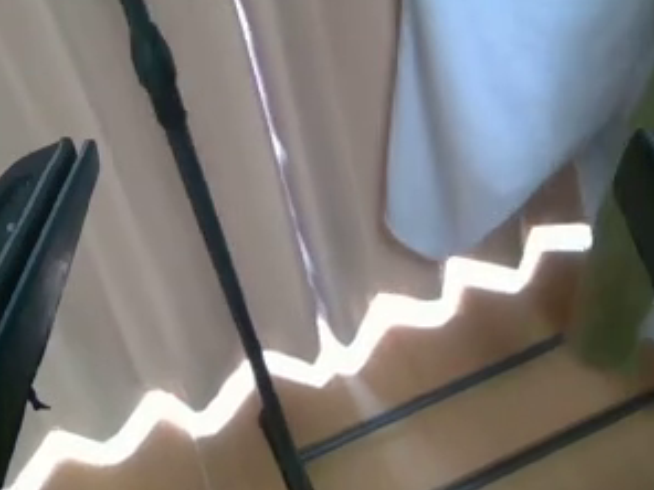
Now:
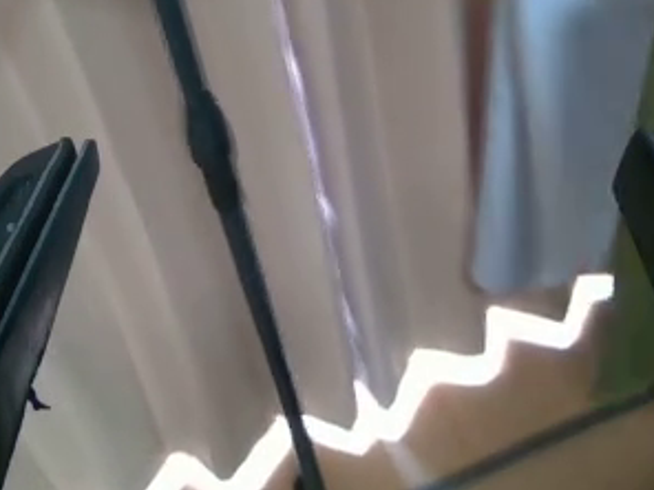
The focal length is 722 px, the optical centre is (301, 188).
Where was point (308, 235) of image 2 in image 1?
[261, 172]
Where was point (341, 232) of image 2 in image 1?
[293, 171]
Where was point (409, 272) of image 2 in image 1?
[362, 214]
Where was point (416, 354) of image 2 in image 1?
[377, 298]
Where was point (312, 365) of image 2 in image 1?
[273, 303]
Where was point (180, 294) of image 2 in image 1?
[149, 233]
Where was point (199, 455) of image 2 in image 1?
[174, 390]
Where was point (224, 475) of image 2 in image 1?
[196, 407]
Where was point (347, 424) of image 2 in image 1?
[310, 358]
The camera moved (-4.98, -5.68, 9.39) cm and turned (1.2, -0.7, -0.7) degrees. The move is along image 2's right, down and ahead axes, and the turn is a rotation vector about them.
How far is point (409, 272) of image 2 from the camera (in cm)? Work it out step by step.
Match in image 1: (362, 214)
Lens distortion: small
Without the rotation = (362, 214) rotated by (-1.2, 0.7, 0.7) degrees = (371, 230)
Parallax in y = 230 - 272 = -42 px
Pixels from centre = 230 - 188 = 42 px
Depth = (focal length * move down - pixels from centre * move ahead) / parallax = (722 * (-5.68) - 42 * 9.39) / (-42) = (-4100.96 - 394.38) / (-42) = -4495.34 / (-42) = 107.0 cm
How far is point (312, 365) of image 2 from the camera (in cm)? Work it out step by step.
Match in image 1: (273, 303)
Lens distortion: small
Without the rotation = (273, 303) rotated by (-1.2, 0.7, 0.7) degrees = (280, 318)
Parallax in y = 318 - 365 = -47 px
Pixels from centre = 318 - 188 = 130 px
Depth = (focal length * move down - pixels from centre * move ahead) / parallax = (722 * (-5.68) - 130 * 9.39) / (-47) = (-4100.96 - 1220.7) / (-47) = -5321.66 / (-47) = 113.2 cm
